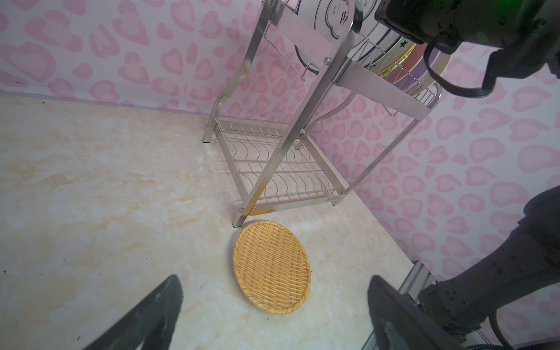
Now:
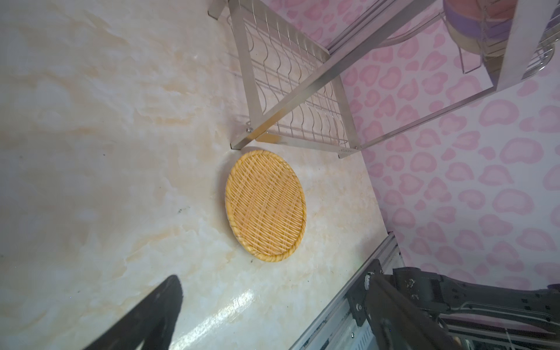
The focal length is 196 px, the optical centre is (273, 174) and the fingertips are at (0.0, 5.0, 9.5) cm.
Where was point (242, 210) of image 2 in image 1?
[250, 274]
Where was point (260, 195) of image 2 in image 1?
[263, 258]
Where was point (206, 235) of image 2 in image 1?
[224, 302]
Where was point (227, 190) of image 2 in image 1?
[234, 260]
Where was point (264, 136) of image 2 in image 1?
[255, 210]
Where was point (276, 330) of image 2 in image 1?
out of view
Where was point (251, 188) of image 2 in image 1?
[255, 254]
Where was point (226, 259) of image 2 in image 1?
[244, 320]
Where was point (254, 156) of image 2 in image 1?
[252, 227]
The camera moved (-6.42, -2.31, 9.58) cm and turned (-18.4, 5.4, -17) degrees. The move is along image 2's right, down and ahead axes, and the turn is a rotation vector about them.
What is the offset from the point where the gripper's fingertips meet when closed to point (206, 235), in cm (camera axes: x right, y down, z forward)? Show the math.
In image 1: (224, 302)
Lens distortion: small, but non-square pixels can throw off triangulation
Depth by eye ≈ 26.7 cm
Right of the camera ≈ -9.2 cm
Down from the camera ≈ 7.7 cm
From the fingertips = (right, down, depth) − fingertips = (-9.2, 7.7, 26.7) − (0.0, 5.0, 9.5) = (-9.2, 2.7, 17.2) cm
Between the fingers? no
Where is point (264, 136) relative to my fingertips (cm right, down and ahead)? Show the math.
In image 1: (255, 210)
Lens distortion: small
With the camera's turn undone = (255, 210) rotated by (18.4, -5.4, 17) degrees = (236, 138)
Parallax in x = 236 − 264 = -28 px
Pixels from centre = 236 − 273 = -37 px
Depth = (focal length × move right − pixels from centre × move ahead) ÷ parallax = (196 × (-6.42) − (-37) × 9.58) ÷ (-28) = (-1258.32 − (-354.46)) ÷ (-28) = -903.86 ÷ (-28) = 32.3 cm
Right of the camera ≈ -1.5 cm
Down from the camera ≈ -6.0 cm
From the fingertips = (right, down, depth) − fingertips = (-1.5, -6.0, 32.3) − (0.0, 5.0, 9.5) = (-1.5, -11.0, 22.8) cm
Between the fingers? no
